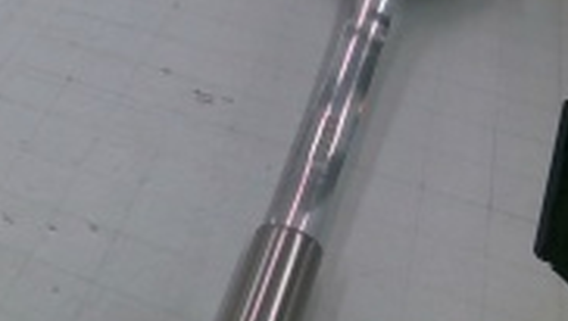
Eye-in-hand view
I'm wondering how far point (132, 135) is from point (507, 76). Give it in millimeters.
161 mm

how about point (132, 135), is it farther than 400 mm from the camera
True or false?
False

Work out which of point (238, 260) and point (507, 76) is closer to the camera.
Point (238, 260)

Quick one: depth of point (447, 257) (millimeters)?
245 mm

